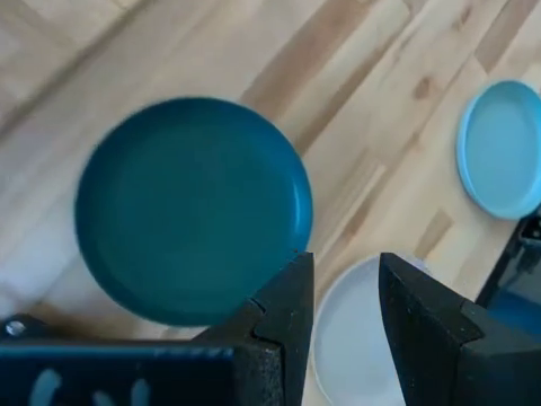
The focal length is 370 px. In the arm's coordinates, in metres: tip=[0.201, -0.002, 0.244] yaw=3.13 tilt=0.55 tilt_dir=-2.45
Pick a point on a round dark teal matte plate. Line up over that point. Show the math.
Round dark teal matte plate: pixel (194, 203)
Where the gripper would land: (213, 227)
Gap right in the picture ≈ -0.017 m
Gap up in the picture ≈ 0.022 m
Picture right, in the arm's axes = (cos(yaw), sin(yaw)) = (cos(3.13), sin(3.13)) = (-1.000, 0.012)
Picture up, in the arm's axes = (-sin(yaw), cos(yaw)) = (-0.012, -1.000)
Move = gap right × picture right + gap up × picture up = -0.017 × (-1.000, 0.012) + 0.022 × (-0.012, -1.000) = (0.017, -0.022) m
Target = tip + move = (0.201, -0.002) + (0.017, -0.022) = (0.218, -0.024) m
Length of the move = √(0.017² + (-0.022)²) = 0.028 m
Lined up before moving (within 0.02 m)? 0.028 ≥ 0.02, so no
